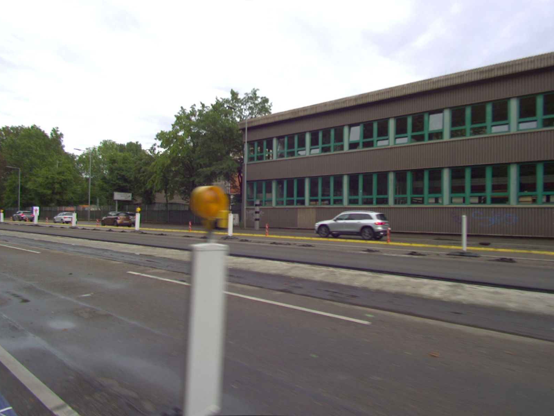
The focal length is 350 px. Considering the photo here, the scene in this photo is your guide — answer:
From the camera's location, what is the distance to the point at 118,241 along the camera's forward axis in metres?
13.2

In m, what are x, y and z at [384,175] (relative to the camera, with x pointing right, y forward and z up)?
(9.29, 30.80, 2.74)

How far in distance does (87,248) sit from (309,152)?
73.1 ft

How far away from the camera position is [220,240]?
13.2 metres

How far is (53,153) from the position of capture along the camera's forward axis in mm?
75229

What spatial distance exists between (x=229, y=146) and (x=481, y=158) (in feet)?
73.3

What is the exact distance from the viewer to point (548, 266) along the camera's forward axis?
8028mm

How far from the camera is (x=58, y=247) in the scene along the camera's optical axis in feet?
35.2

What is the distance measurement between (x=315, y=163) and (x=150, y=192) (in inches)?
1024

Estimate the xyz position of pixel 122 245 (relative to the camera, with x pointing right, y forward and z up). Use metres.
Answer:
(-5.55, 11.99, -1.30)

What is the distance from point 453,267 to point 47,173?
72441 millimetres

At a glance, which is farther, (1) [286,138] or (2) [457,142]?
(1) [286,138]

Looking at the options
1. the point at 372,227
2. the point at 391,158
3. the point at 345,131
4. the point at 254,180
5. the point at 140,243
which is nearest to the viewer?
the point at 140,243

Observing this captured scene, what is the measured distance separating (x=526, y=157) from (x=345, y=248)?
1683 centimetres

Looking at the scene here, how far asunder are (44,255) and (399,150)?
2322 cm

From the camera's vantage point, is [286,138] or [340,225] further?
[286,138]

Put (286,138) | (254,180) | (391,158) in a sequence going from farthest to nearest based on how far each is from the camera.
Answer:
1. (254,180)
2. (286,138)
3. (391,158)

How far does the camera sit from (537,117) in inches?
845

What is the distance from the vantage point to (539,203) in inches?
831

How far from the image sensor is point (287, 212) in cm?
3135

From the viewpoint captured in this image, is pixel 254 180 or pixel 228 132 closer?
pixel 254 180

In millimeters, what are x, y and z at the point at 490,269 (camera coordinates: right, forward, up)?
(4556, 7792, -1281)

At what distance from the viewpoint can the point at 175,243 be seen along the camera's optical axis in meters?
12.8
